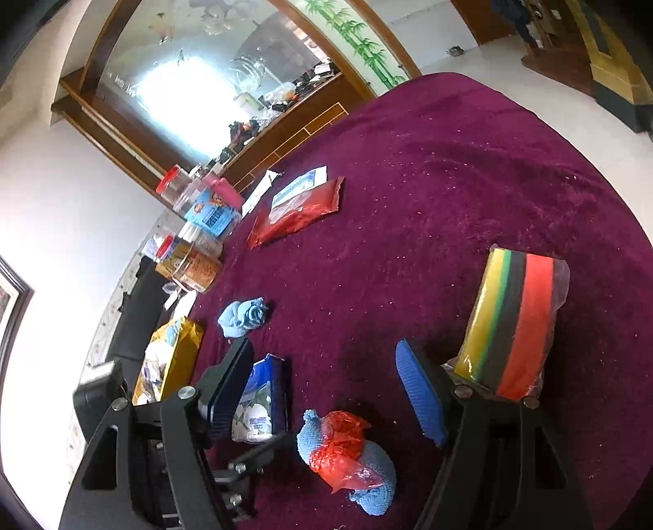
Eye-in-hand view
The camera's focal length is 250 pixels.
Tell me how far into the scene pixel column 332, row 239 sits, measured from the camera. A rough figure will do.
about 285 millimetres
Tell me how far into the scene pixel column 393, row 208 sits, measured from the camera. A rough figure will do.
about 243 millimetres
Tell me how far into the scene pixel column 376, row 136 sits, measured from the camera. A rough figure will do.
about 372 millimetres
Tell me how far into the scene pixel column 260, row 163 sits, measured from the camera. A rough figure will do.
about 1200 millimetres
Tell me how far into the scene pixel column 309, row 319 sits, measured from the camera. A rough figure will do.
about 233 millimetres
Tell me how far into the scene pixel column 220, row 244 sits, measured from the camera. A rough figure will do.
about 574 millimetres
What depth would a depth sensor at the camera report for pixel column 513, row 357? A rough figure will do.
about 91 millimetres
